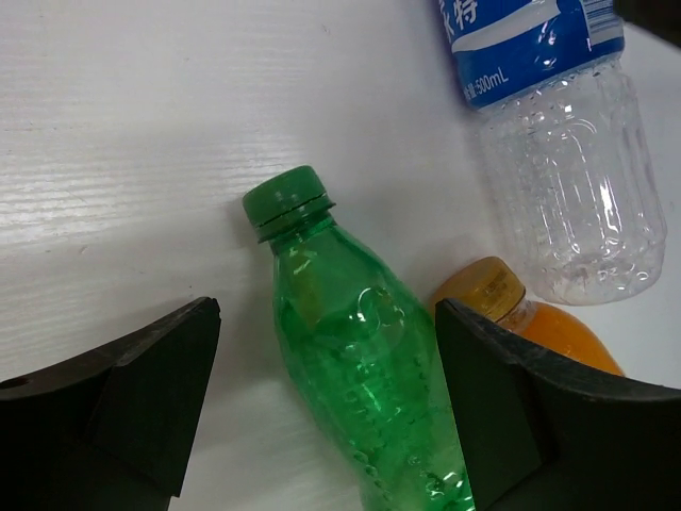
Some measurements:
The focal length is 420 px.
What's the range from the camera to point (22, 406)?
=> 0.061m
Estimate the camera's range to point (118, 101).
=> 0.151m
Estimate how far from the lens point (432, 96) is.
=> 0.202m
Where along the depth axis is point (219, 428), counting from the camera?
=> 0.171m
